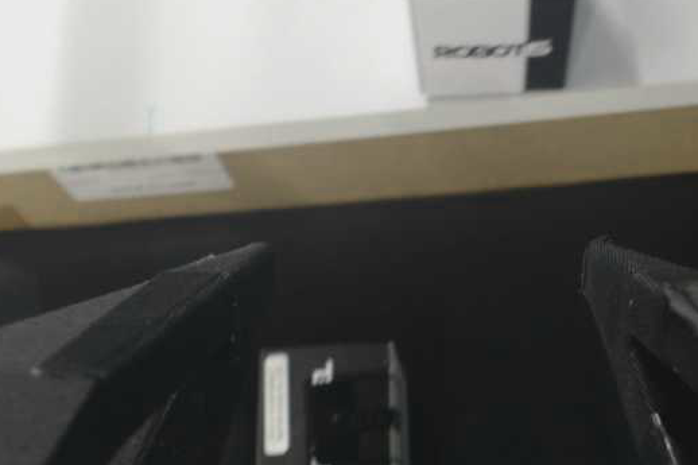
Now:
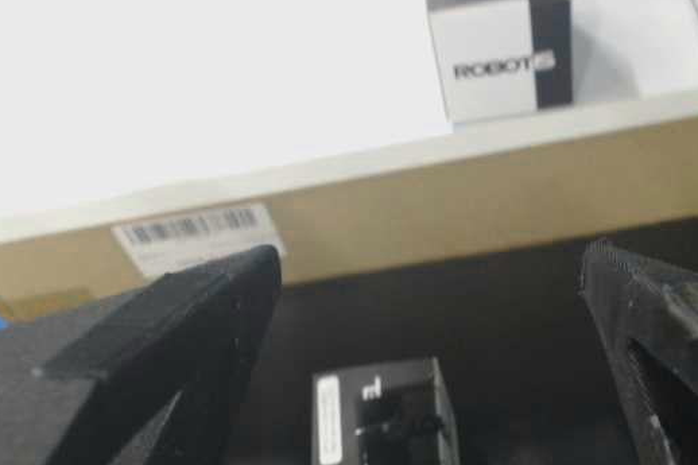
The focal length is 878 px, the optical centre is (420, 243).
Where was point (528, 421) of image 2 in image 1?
[481, 392]
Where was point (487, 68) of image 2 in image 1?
[472, 51]
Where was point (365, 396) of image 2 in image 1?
[315, 382]
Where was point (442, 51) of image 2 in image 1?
[422, 32]
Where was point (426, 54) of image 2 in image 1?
[403, 0]
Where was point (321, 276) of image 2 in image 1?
[272, 208]
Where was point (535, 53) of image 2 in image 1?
[530, 41]
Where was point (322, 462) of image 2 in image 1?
[267, 451]
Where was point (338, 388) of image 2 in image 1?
[287, 369]
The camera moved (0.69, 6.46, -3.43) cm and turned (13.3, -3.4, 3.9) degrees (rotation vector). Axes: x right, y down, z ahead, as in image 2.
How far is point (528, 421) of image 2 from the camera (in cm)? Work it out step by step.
In image 1: (481, 392)
Lens distortion: small
With the camera's turn undone = (481, 392) rotated by (-13.3, 3.4, -3.9) degrees = (558, 609)
Disparity in y = 609 - 421 = 188 px
Pixels from centre = 609 - 243 = 366 px
Depth = (focal length × move down - pixels from centre × move ahead) / disparity = (878 × 6.46 - 366 × (-3.43)) / 188 = (5671.88 - (-1255.38)) / 188 = 6927.26 / 188 = 36.8 cm
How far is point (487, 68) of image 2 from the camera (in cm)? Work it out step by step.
In image 1: (472, 51)
Lens distortion: small
With the camera's turn undone = (472, 51) rotated by (-13.3, 3.4, -3.9) degrees = (517, 252)
Disparity in y = 252 - 68 = 184 px
Pixels from centre = 252 - 243 = 9 px
Depth = (focal length × move down - pixels from centre × move ahead) / disparity = (878 × 6.46 - 9 × (-3.43)) / 184 = (5671.88 - (-30.87)) / 184 = 5702.75 / 184 = 31.0 cm
